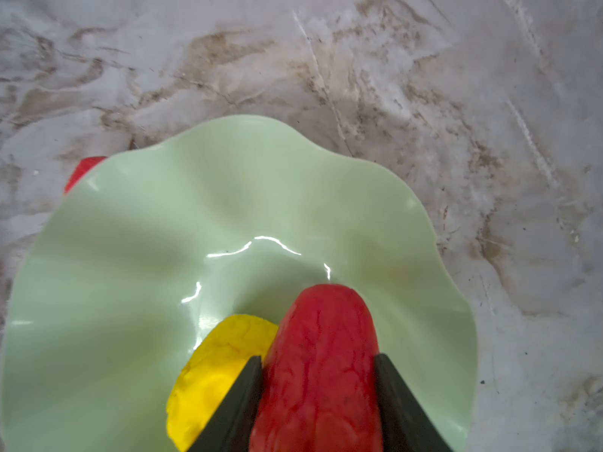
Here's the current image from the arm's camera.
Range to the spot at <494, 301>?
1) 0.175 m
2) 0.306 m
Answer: 1
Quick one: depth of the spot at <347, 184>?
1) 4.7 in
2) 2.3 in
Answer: 1
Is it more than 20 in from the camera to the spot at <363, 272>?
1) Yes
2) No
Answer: 2
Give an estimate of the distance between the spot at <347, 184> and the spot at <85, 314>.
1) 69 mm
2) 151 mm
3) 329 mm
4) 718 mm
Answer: 2
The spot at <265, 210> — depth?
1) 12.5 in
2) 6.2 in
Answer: 2
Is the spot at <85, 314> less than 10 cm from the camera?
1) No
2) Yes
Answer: 1
